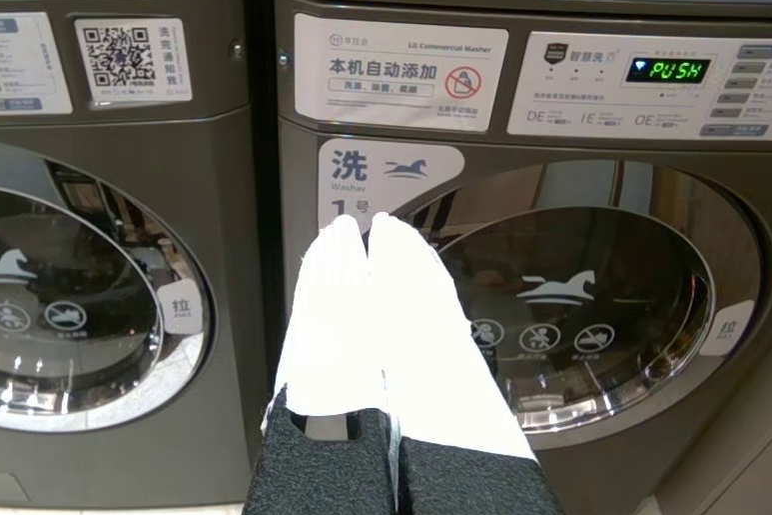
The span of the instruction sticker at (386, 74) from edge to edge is 101mm.
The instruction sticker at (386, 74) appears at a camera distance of 620mm.
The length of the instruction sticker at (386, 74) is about 192mm.
